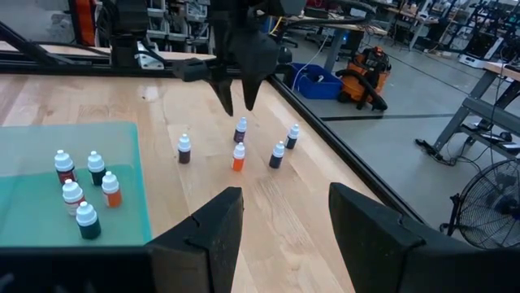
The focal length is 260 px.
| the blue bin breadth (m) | 0.47 |
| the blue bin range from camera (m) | 2.76 |
